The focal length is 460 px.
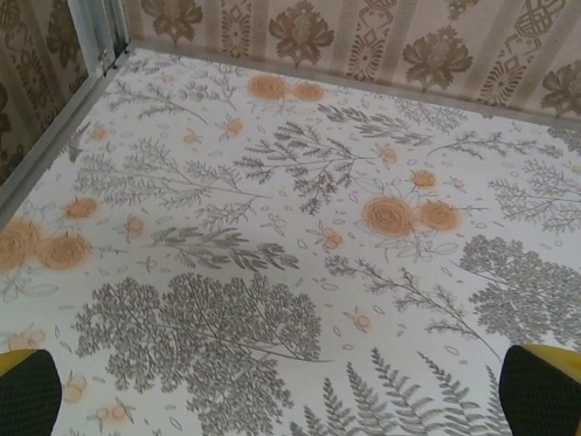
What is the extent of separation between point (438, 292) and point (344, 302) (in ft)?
0.227

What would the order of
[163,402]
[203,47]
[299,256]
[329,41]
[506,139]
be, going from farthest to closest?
[203,47]
[329,41]
[506,139]
[299,256]
[163,402]

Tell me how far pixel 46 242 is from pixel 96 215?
39 mm

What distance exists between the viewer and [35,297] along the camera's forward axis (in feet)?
0.964

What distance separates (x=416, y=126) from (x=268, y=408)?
0.290m

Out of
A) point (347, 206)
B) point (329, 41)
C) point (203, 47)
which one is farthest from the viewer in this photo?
point (203, 47)

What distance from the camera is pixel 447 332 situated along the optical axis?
0.309m

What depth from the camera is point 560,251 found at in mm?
359

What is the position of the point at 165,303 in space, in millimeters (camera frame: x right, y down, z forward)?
(-83, 57, 301)

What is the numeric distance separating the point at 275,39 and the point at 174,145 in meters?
0.176

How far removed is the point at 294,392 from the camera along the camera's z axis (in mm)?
275

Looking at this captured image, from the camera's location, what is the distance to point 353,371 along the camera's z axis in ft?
0.941

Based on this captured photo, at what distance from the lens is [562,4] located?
0.402 meters

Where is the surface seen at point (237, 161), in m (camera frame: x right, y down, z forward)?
(-0.045, -0.048, 0.385)

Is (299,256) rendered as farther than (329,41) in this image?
No

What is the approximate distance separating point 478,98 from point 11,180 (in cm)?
45.8

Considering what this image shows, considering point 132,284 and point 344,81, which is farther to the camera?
point 344,81

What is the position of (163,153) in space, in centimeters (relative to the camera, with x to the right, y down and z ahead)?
(-10.9, -5.5, 38.3)

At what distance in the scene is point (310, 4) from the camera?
0.442m

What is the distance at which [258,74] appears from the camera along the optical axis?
0.462 meters

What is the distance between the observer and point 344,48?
1.547 feet

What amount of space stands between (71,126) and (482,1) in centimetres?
38.9
